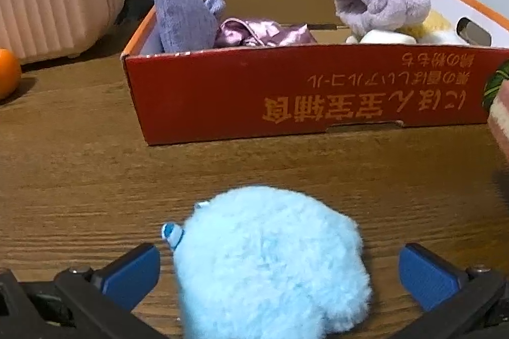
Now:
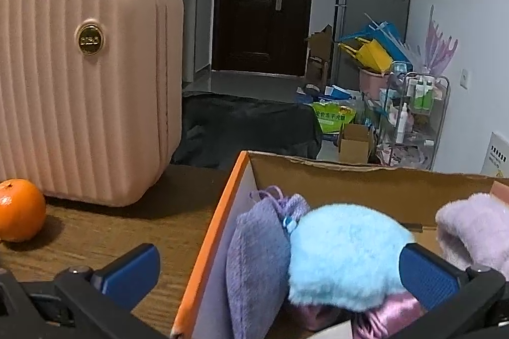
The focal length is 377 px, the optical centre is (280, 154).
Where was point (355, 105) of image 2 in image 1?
out of view
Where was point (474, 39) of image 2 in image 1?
out of view
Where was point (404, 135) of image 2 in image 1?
hidden
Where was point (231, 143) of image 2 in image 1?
hidden
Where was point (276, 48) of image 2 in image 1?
out of view
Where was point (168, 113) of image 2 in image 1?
out of view
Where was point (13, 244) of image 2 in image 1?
out of view
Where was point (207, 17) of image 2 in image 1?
out of view
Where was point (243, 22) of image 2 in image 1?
out of view
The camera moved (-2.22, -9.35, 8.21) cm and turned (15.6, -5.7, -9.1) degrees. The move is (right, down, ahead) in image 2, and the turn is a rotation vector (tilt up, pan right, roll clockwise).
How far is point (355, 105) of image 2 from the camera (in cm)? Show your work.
Match in image 1: out of view, so can't triangulate
Depth: about 257.7 cm
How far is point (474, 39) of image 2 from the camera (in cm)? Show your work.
Match in image 1: out of view, so can't triangulate
Depth: about 148.1 cm
